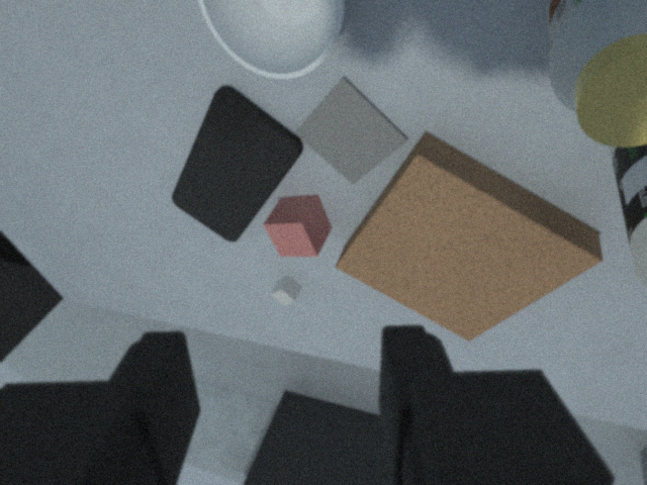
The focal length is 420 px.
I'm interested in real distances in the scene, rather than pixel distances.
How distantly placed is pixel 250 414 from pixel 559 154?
7.995 feet

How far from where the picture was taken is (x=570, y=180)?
0.255m

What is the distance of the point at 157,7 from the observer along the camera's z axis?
0.271 meters

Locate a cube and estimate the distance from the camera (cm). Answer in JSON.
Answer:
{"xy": [298, 225], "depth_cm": 31.6}

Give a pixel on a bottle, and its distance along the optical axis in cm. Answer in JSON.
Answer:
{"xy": [602, 67], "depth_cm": 12.1}

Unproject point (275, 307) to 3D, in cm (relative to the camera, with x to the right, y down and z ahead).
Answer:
(-5.6, 7.6, 48.2)

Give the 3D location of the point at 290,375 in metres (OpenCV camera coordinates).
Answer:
(-0.164, 0.662, 2.072)

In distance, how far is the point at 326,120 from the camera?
0.282 m

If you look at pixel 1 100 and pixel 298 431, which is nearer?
pixel 1 100

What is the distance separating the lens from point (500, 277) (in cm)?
29.1

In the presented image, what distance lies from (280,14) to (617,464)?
203.2cm

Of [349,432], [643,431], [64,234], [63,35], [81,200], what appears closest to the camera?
[63,35]

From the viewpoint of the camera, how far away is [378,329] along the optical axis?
44.0 centimetres

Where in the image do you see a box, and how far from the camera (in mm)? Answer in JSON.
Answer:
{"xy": [465, 241], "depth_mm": 280}

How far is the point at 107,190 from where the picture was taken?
0.435 m

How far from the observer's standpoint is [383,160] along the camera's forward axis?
0.944 ft

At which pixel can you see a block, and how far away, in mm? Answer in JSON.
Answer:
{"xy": [286, 290], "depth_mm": 419}

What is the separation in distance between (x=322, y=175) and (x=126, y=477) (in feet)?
0.881

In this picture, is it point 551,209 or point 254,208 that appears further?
point 254,208

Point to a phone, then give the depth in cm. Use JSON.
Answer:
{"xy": [234, 164], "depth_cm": 33.4}

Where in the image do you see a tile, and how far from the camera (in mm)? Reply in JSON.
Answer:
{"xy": [351, 131], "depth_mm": 281}

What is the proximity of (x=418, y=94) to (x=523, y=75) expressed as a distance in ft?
0.188

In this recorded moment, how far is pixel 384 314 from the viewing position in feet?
1.371
